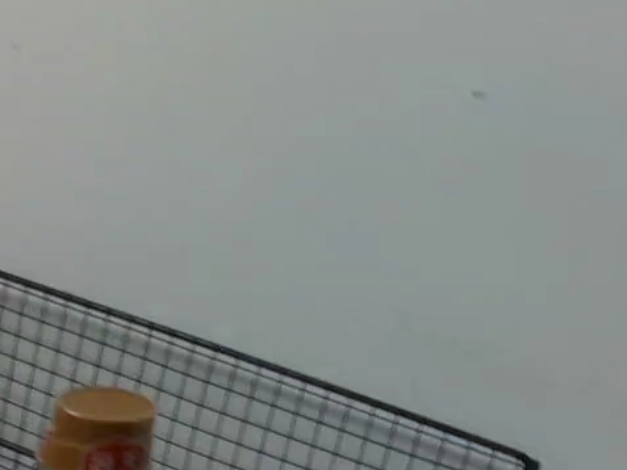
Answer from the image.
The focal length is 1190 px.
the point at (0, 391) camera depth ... 28.0 inches
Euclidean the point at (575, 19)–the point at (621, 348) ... 6.0 inches
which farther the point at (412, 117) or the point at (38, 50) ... the point at (38, 50)
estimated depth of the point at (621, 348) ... 21.3 inches
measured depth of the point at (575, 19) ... 21.1 inches
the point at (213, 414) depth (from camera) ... 25.5 inches
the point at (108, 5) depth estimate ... 25.3 inches
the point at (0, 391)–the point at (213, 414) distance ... 5.4 inches
